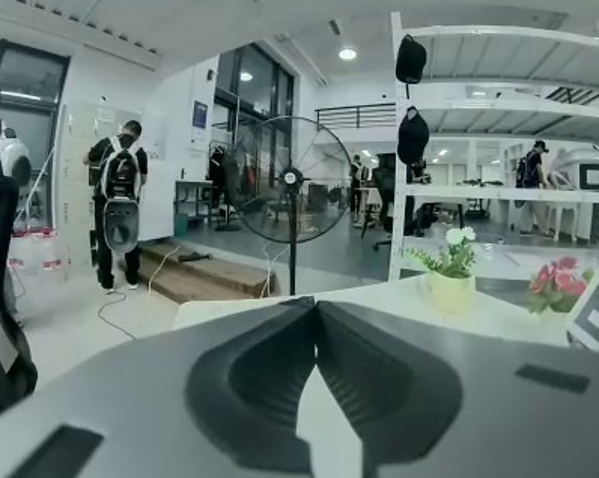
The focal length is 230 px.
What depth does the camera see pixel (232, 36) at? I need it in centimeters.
Looks like 183.4cm.
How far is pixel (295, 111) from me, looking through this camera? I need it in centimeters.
Roughly 610.2cm from the viewpoint.
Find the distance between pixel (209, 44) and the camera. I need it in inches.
Approximately 78.0in.
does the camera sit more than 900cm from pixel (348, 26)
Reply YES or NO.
NO
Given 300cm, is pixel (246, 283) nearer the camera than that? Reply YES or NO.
YES
